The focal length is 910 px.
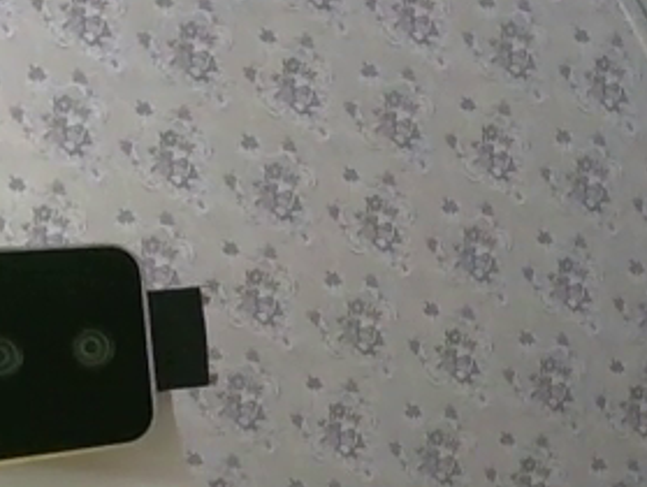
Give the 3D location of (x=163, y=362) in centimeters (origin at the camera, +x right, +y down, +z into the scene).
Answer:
(-3.4, 2.6, 19.2)

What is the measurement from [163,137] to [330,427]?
10.70 inches

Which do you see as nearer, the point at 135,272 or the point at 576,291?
the point at 135,272

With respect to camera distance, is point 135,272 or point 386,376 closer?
point 135,272

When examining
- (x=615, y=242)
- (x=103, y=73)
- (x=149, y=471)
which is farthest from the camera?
(x=615, y=242)

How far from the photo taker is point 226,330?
2.420ft

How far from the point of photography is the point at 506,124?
2.564 feet

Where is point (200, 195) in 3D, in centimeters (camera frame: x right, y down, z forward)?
(-9.9, -3.7, 74.3)

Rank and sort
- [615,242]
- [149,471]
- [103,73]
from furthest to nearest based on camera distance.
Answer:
[615,242] → [103,73] → [149,471]

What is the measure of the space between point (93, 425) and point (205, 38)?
0.61 meters

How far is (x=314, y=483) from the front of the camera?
2.422ft

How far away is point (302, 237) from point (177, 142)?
126 millimetres

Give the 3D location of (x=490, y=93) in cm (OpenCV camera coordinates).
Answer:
(14.0, -12.4, 78.1)

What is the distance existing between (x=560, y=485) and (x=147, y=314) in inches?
25.82

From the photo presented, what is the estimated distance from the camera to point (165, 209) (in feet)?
2.42

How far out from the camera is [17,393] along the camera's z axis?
0.579ft

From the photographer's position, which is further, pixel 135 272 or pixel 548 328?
pixel 548 328

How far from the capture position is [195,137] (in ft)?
2.45

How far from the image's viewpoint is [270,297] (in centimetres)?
74.4

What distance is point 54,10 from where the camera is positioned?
2.424ft

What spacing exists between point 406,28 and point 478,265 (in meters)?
0.20

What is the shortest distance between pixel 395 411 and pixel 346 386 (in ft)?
0.15

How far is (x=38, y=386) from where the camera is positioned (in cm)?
17.9
